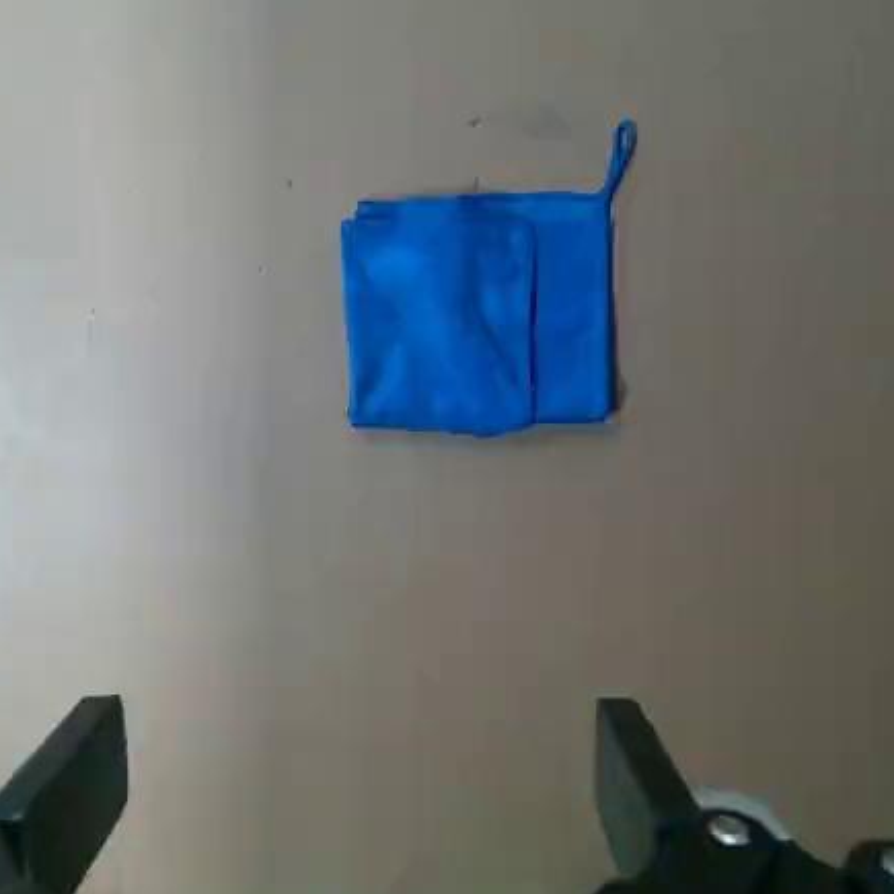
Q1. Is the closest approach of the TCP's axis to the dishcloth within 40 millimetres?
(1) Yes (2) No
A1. (2)

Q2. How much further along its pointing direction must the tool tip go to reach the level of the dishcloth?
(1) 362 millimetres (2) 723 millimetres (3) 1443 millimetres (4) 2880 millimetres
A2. (1)

